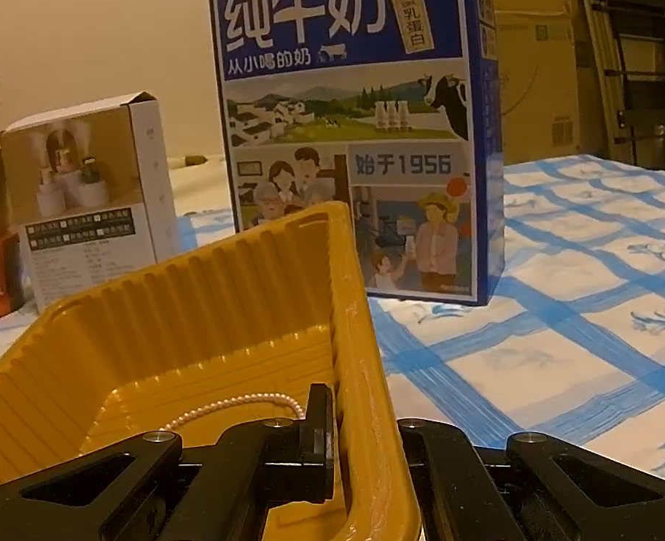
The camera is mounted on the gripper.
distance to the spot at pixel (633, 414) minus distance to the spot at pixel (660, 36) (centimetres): -113.9
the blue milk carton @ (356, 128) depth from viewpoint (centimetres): 41.2
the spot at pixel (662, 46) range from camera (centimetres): 140.6
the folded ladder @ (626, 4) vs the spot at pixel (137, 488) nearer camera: spot at pixel (137, 488)
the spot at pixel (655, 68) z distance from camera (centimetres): 140.7
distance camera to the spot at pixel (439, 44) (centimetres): 36.1
